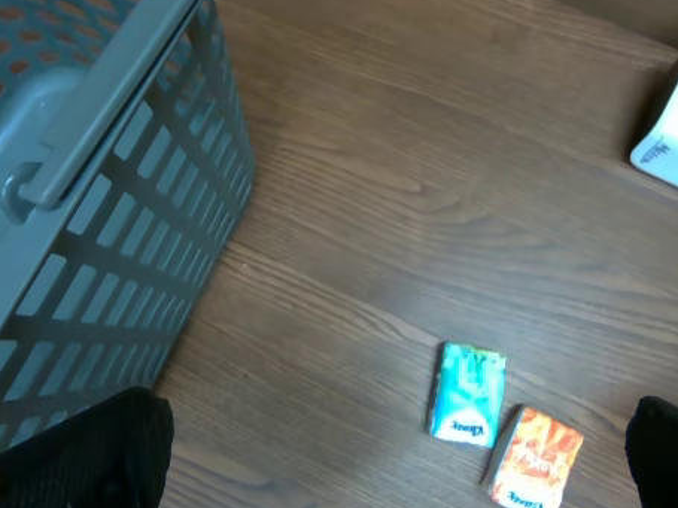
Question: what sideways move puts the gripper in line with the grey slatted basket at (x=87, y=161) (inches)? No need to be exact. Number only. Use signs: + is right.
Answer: -4

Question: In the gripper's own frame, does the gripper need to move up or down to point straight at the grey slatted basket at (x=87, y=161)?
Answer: up

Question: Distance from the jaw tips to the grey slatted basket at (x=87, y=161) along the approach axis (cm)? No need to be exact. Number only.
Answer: 9

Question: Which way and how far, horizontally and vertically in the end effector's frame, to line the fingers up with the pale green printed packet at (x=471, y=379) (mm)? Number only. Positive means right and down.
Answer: 61, 193

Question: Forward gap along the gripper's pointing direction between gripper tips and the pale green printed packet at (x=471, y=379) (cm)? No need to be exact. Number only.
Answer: 23

